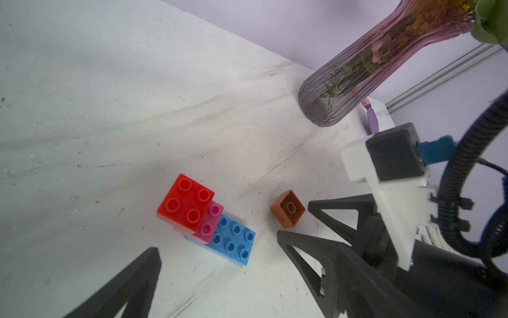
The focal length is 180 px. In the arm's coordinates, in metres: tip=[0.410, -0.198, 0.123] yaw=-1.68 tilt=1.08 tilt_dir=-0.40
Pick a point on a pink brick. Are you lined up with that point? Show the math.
Pink brick: at (211, 223)
Spot straight below the gripper: (200, 263)
Error right in the picture ≈ -0.005 m (as if seen from straight overhead; perspective puts the point's pixel right of the landing spot)
Error up in the picture ≈ 0.027 m
Picture right, in the arm's axes = (cos(yaw), sin(yaw)) = (cos(-1.68), sin(-1.68)) = (-0.109, -0.994)
Picture up, in the arm's axes = (-sin(yaw), cos(yaw)) = (0.994, -0.109)
Move = error right * picture right + error up * picture up = -0.005 * (-0.109, -0.994) + 0.027 * (0.994, -0.109) = (0.027, 0.002) m
Target = tip + move = (0.410, -0.198) + (0.027, 0.002) = (0.437, -0.196) m
Distance to move = sqrt(0.027^2 + 0.002^2) = 0.027 m
Lined up (within 0.02 m)? 0.027 >= 0.02, so no
